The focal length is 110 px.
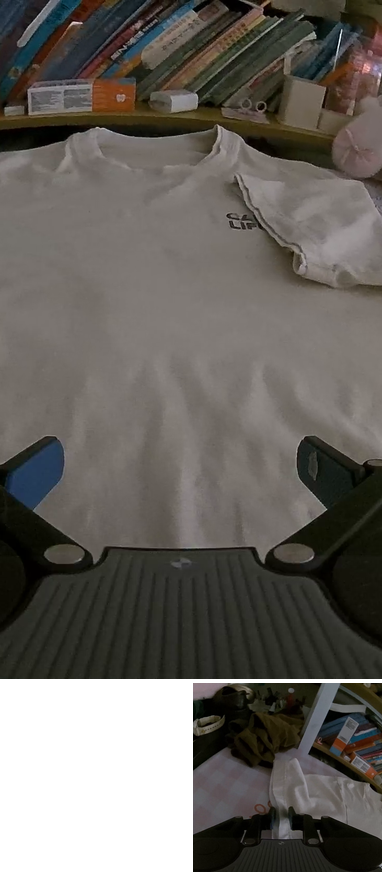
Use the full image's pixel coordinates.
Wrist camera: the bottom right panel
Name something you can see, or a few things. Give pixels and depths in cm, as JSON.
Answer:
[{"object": "brown garment", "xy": [265, 736], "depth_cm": 20.0}]

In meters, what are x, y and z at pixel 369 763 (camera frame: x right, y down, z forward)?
(0.346, -0.063, 0.362)

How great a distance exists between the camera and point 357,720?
12.34 inches

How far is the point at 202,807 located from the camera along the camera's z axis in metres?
0.121

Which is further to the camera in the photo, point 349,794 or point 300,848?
point 349,794

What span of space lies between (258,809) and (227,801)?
0.051 meters

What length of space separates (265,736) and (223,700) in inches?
7.68

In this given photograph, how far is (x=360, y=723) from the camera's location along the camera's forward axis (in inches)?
12.30

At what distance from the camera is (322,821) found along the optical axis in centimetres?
8.5

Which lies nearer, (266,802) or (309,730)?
(266,802)

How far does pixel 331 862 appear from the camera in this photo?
0.039 m

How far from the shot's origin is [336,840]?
0.055 m

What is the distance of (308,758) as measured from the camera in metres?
0.336

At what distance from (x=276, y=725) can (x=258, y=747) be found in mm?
62

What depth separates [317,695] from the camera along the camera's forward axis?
0.248 m

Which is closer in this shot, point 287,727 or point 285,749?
point 287,727

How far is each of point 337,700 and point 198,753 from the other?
0.443 metres

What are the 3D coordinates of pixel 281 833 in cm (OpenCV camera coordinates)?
(-0.8, 7.2, 12.7)
